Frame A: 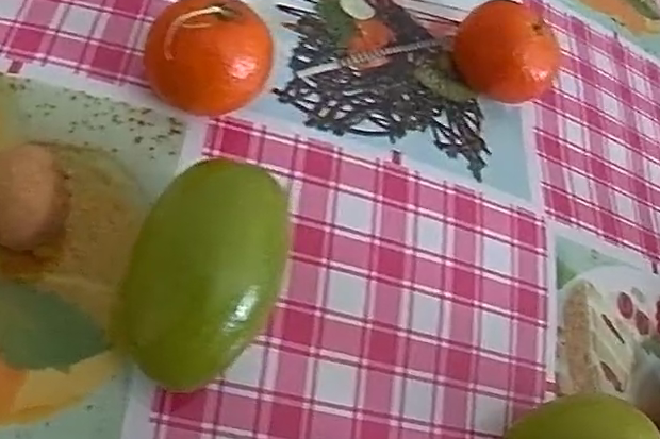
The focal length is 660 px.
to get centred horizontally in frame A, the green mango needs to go right.
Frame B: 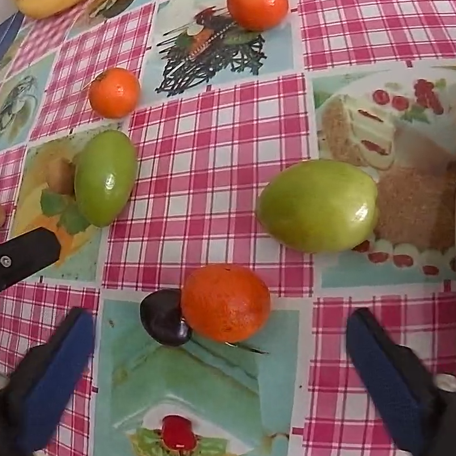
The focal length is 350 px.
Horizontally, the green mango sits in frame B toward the right.
